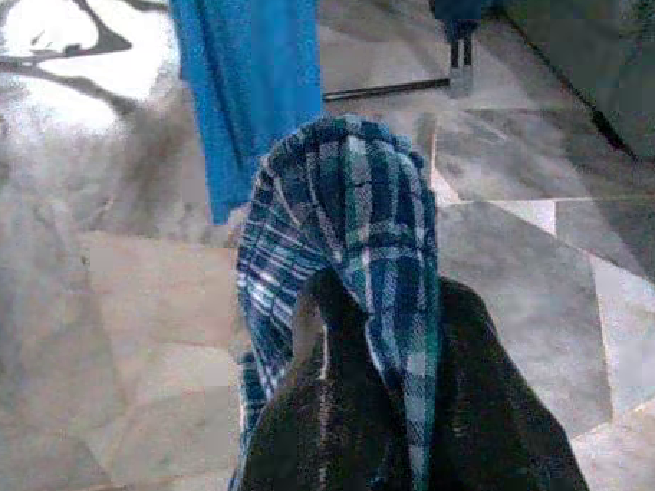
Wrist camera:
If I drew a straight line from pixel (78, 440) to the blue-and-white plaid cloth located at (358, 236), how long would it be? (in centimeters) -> I'd say 86.3 centimetres.
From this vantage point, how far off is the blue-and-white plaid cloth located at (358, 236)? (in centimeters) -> Depth: 7.6 centimetres.
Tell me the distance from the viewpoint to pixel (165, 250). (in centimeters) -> 104.0 centimetres, roughly.
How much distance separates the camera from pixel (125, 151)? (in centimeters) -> 122.0 centimetres or so.
